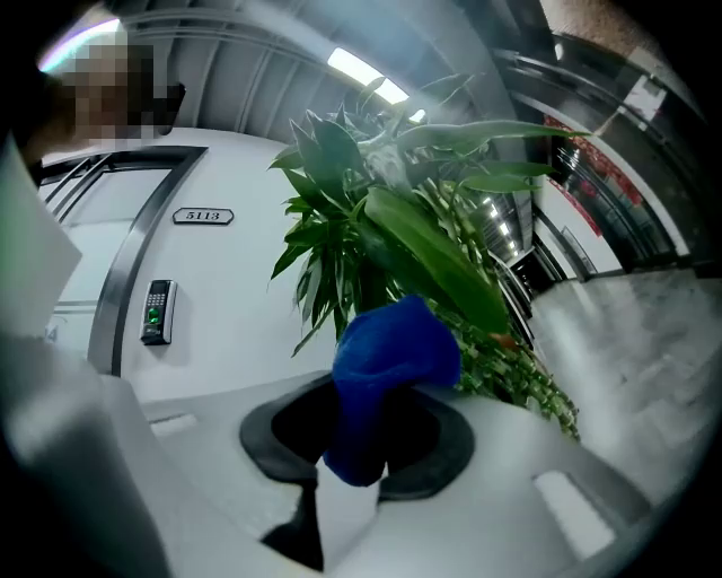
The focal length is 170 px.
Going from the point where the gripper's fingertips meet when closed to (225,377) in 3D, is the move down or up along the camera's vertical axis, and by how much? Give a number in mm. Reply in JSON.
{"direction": "down", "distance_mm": 178}

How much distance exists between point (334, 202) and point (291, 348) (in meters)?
0.421

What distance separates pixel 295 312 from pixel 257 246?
12.51 inches

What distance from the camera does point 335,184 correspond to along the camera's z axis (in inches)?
12.82

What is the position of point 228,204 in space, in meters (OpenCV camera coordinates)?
(-0.634, -0.388, 0.635)

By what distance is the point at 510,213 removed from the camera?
365.0 centimetres

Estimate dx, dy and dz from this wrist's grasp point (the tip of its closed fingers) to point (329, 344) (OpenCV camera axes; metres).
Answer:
(-0.103, 0.140, 0.440)

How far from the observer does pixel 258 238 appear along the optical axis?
2.074ft

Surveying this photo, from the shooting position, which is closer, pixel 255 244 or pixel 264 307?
pixel 264 307

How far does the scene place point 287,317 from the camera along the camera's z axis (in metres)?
0.523

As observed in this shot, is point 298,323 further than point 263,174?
No

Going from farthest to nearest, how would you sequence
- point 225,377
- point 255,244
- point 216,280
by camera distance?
1. point 255,244
2. point 216,280
3. point 225,377

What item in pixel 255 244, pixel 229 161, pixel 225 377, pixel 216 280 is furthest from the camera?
pixel 229 161

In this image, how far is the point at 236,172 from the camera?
2.611 feet

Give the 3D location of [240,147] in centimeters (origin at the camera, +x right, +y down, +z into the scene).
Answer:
(-102.1, -117.0, 100.0)

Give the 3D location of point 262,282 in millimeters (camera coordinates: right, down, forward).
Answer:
(-348, -15, 541)

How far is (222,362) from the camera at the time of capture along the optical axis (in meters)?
0.350

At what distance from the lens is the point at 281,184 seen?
3.119ft

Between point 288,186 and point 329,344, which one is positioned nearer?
point 329,344

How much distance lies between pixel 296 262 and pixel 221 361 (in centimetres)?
44.6

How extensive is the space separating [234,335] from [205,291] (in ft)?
0.563

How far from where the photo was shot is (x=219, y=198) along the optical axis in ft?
2.054

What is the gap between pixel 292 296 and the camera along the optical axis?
575 mm

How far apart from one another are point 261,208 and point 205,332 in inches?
25.44

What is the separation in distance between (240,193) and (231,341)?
772 mm

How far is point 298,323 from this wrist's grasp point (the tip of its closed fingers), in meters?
0.477
